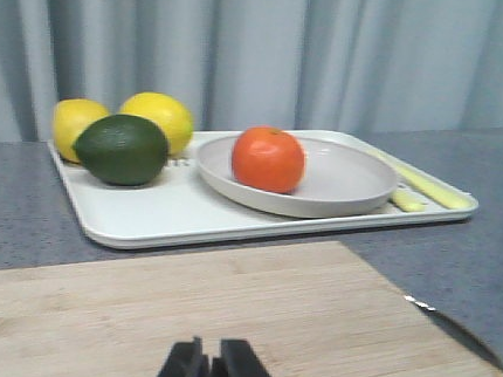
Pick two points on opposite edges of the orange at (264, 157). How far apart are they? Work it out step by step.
True size ≈ 7.1 cm
Edge pixels: (231, 148), (305, 169)
Size in pixels = √((305 - 231)² + (169 - 148)²) = 77 px
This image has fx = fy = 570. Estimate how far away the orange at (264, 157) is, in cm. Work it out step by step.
Depth = focal length · true size / size in pixels = 570 · 7.1 / 77 = 52.6 cm
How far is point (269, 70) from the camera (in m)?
0.74
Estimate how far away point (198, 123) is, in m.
0.73
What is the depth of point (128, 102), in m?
0.62
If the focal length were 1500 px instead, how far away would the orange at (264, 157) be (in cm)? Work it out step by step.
Depth = focal length · true size / size in pixels = 1500 · 7.1 / 77 = 138.3 cm
